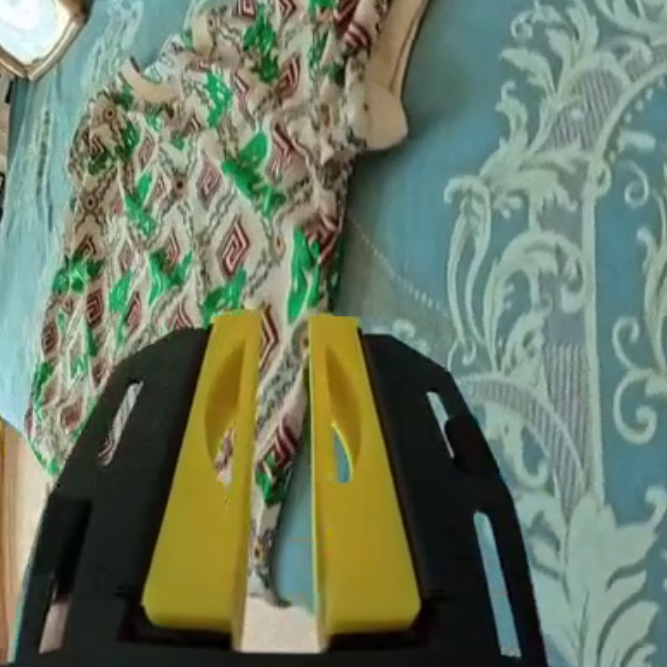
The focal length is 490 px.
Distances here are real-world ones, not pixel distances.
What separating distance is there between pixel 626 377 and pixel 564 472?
0.05 metres

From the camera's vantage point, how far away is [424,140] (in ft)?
0.93

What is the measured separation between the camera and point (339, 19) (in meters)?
0.32

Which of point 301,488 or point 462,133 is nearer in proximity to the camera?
point 462,133

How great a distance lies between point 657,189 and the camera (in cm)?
19.3

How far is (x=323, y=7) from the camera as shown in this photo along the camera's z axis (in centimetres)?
35.7

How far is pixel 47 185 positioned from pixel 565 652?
1039 millimetres

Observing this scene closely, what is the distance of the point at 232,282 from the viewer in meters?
0.38

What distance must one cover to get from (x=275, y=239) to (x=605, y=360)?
24.2 centimetres

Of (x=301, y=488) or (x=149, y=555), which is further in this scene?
(x=301, y=488)

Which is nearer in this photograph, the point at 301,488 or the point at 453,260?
the point at 453,260

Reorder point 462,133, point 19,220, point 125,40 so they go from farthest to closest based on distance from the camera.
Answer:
point 19,220
point 125,40
point 462,133

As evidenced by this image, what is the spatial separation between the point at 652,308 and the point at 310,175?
0.24 meters

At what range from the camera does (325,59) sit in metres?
0.34

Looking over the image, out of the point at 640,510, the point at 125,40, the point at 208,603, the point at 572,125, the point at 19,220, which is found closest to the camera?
the point at 208,603

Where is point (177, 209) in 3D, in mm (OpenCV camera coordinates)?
(-154, -124, 458)

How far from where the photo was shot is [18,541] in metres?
2.70

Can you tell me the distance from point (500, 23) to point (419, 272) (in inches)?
6.40

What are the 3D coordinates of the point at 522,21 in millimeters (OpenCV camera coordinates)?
(116, -182, 243)

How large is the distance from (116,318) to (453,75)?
44.2 centimetres

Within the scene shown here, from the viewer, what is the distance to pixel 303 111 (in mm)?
354

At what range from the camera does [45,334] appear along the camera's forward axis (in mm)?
700

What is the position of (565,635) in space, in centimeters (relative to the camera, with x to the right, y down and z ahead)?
(10.9, 13.6, 18.5)
